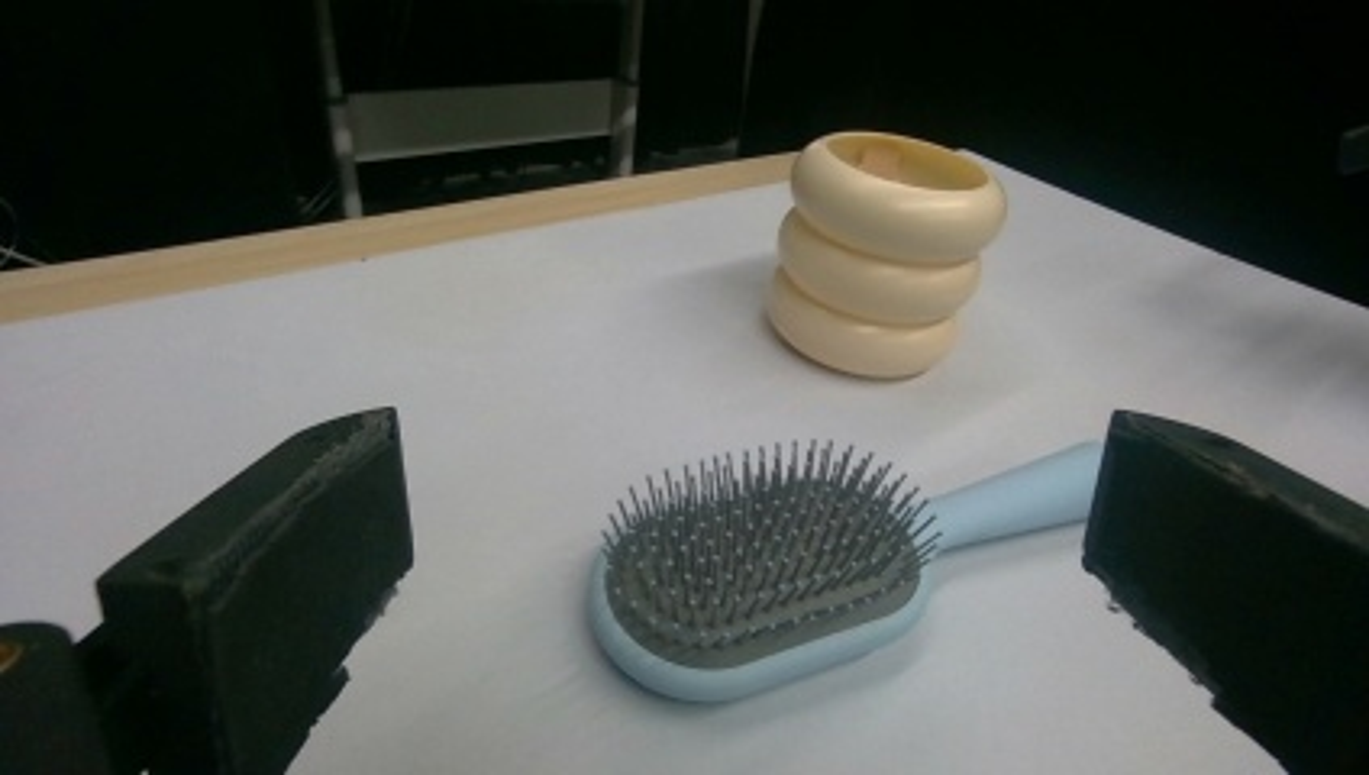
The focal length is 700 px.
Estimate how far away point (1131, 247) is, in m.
0.557
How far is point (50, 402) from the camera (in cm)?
27.4
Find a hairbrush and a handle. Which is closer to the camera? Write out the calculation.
Hairbrush: at (757, 579), depth: about 21.7 cm
Handle: at (1028, 498), depth: about 27.2 cm
Depths: 21.7 < 27.2
Closer to the camera: hairbrush
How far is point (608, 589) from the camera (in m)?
0.217
